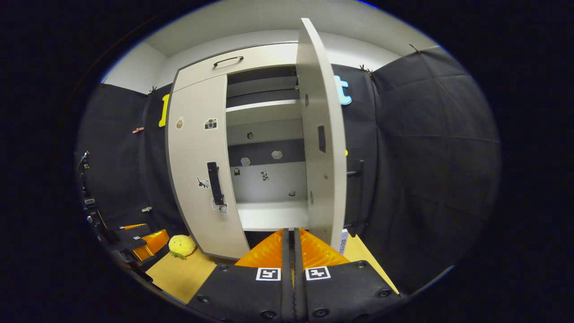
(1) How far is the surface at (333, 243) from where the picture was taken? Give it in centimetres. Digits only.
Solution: 16.1
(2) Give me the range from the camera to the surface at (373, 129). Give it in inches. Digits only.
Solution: 39.4
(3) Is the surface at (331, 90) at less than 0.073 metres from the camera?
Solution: no
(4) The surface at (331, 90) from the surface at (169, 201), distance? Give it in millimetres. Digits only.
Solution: 1076
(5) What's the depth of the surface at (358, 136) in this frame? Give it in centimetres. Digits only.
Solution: 100.8
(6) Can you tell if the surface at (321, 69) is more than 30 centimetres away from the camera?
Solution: no
